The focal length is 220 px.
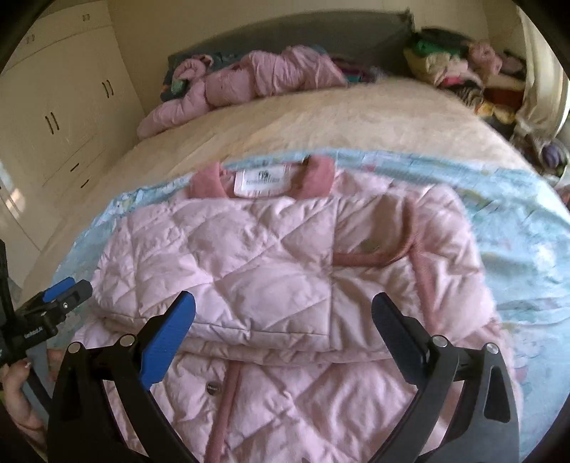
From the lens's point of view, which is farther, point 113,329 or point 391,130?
point 391,130

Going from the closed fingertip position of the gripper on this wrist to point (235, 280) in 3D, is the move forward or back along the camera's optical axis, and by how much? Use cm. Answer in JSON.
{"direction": "forward", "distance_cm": 4.4}

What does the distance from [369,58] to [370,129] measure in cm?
130.3

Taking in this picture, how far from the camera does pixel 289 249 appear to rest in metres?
0.19

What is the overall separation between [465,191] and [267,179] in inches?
13.36

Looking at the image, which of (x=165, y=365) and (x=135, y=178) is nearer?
(x=165, y=365)

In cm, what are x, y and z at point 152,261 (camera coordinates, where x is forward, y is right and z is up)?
(20.0, -13.8, -2.9)

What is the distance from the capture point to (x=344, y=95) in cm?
79.6

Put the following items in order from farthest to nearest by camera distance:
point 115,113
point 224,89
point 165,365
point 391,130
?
point 115,113
point 224,89
point 391,130
point 165,365

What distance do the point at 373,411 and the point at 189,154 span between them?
757 mm

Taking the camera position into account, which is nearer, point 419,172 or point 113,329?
point 113,329

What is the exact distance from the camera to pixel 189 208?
253 mm

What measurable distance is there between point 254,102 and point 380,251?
113.5 cm

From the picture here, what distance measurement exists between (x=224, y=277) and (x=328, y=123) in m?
0.55

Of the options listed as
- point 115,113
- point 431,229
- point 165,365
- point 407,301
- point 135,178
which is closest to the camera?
point 165,365

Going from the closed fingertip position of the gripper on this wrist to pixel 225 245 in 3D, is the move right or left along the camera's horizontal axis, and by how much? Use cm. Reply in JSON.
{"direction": "left", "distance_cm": 5.5}

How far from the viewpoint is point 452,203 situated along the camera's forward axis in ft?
0.67

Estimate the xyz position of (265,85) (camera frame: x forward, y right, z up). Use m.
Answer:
(0.967, -0.096, 0.792)

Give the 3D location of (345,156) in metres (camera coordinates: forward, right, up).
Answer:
(0.391, 0.119, 0.149)

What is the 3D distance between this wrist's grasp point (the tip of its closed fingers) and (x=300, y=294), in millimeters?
32

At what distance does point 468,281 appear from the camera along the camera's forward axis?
0.461 ft

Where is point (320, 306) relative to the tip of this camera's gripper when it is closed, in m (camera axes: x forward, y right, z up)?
(0.020, 0.025, -0.015)

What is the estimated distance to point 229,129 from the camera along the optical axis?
2.402 feet

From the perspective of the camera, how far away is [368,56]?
3.750 feet

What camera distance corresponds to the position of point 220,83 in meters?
1.01

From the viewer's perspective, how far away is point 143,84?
1727 mm

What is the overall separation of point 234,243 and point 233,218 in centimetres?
3.0
